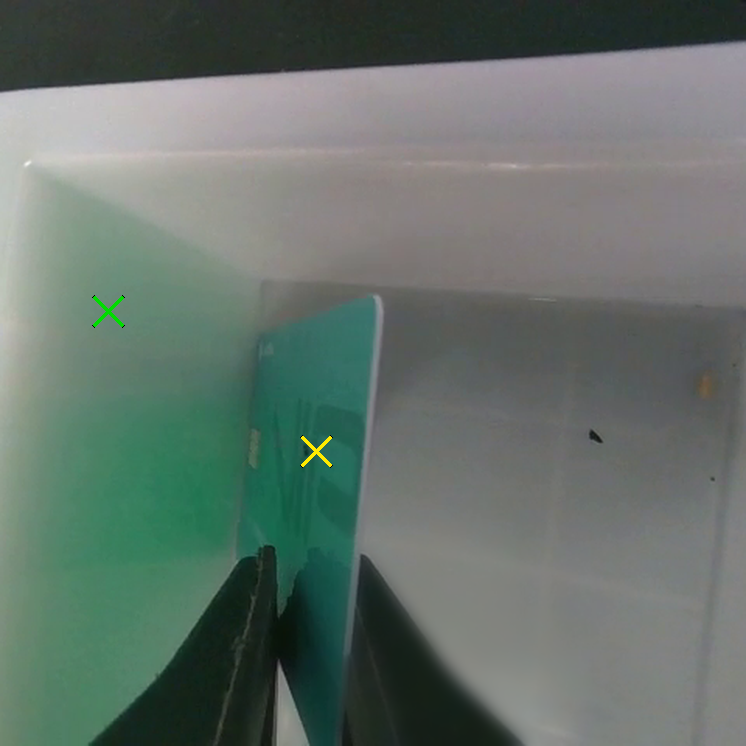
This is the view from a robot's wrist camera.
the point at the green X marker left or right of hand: Left
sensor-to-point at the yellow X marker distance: 4 inches
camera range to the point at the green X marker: 4 inches
